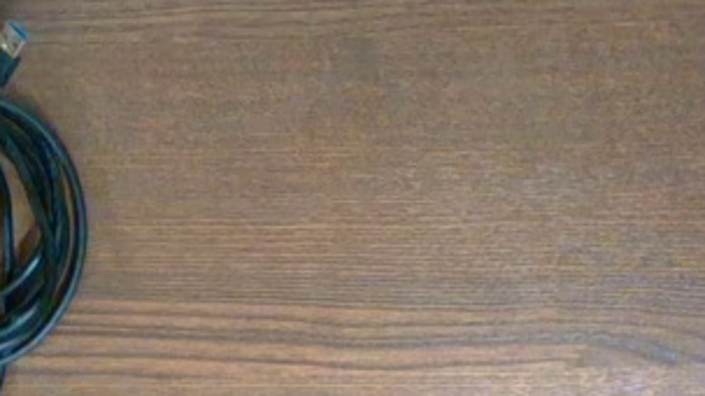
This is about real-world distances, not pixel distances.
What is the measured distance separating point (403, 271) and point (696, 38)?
0.193 m

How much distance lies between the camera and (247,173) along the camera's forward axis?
381 mm

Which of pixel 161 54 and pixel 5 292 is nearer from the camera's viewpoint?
pixel 5 292

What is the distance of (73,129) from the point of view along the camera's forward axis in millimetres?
382

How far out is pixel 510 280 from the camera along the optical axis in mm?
375

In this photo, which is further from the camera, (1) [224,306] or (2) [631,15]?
(2) [631,15]

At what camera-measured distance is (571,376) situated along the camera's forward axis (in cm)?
36.9

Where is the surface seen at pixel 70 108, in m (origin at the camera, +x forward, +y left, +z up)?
(0.384, 0.147, 0.047)

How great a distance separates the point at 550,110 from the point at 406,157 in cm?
7.7

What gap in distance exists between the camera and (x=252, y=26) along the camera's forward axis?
392 mm

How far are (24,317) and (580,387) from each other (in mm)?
268

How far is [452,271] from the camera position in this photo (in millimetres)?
376

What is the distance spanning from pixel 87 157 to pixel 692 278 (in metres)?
0.306

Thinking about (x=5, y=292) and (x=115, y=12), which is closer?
(x=5, y=292)

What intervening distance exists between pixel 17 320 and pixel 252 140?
0.144 meters

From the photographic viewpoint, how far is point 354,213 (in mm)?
379

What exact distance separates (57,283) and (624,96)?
0.979 feet

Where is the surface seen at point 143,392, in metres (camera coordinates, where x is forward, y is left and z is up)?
(0.364, 0.102, -0.094)

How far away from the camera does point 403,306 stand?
14.67 inches

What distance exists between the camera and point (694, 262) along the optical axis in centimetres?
37.9

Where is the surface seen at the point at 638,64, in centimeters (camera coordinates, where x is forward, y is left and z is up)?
(39.3, -14.5, 6.9)
